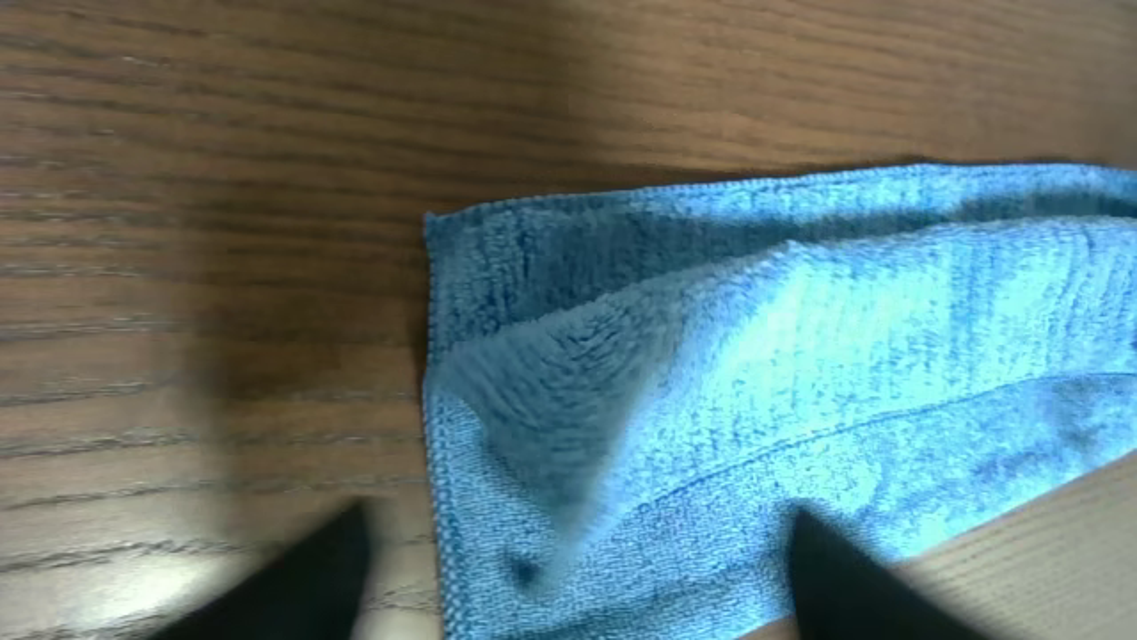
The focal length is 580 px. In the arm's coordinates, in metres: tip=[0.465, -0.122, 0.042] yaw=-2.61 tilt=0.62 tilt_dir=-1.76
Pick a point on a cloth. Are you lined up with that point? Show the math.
Cloth: at (835, 340)
Going straight down, the gripper lands at: (496, 469)
Gap right in the image ≈ 0.097 m
Gap up in the image ≈ 0.029 m
Image right, in the arm's axes = (cos(yaw), sin(yaw)) = (cos(-2.61), sin(-2.61)) = (-0.862, -0.507)
Image up, in the arm's axes = (-sin(yaw), cos(yaw)) = (0.507, -0.862)
Move = gap right × image right + gap up × image up = 0.097 × (-0.862, -0.507) + 0.029 × (0.507, -0.862) = (-0.069, -0.074) m
Target = tip + move = (0.465, -0.122) + (-0.069, -0.074) = (0.396, -0.196) m
Length of the move = √((-0.069)² + (-0.074)²) = 0.101 m
Lined up (within 0.02 m)? 0.101 ≥ 0.02, so no
